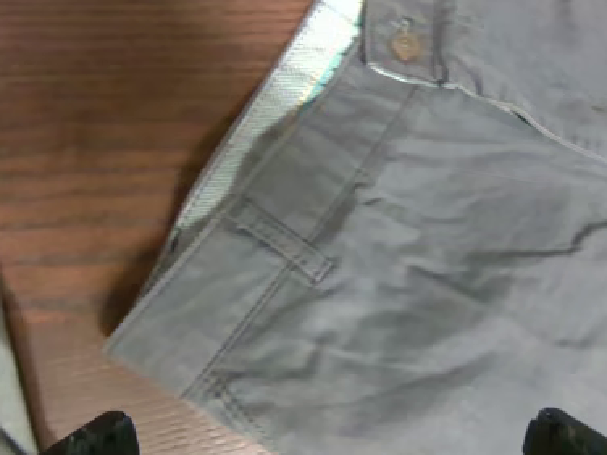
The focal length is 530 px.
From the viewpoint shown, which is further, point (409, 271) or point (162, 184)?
point (409, 271)

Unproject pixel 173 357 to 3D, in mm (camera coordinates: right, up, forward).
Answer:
(-56, -56, 227)

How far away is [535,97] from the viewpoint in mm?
290

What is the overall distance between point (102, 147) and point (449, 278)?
0.176 meters

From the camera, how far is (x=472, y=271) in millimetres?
269

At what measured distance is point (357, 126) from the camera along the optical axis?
26.3cm

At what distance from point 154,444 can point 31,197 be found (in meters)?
0.115

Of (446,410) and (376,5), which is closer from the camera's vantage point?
(446,410)

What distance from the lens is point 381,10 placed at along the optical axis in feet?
0.899

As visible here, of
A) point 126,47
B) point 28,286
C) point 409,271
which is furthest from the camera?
point 409,271

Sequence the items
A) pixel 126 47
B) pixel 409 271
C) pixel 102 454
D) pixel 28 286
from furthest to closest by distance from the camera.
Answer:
pixel 409 271 → pixel 126 47 → pixel 28 286 → pixel 102 454

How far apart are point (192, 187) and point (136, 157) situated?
0.089ft

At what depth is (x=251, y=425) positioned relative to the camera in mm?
231

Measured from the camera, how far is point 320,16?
0.265 meters

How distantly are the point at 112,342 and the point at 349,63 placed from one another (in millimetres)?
172

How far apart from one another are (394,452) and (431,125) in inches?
6.51

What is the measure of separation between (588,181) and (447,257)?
0.102 m

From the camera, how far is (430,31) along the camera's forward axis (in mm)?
280

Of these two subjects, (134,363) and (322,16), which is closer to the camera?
(134,363)

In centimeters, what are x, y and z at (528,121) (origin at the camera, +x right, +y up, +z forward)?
(12.5, 5.8, 28.5)

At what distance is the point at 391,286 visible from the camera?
0.840ft

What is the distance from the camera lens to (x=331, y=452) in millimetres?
237

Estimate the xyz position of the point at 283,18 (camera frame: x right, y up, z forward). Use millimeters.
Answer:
(-9, 101, 260)
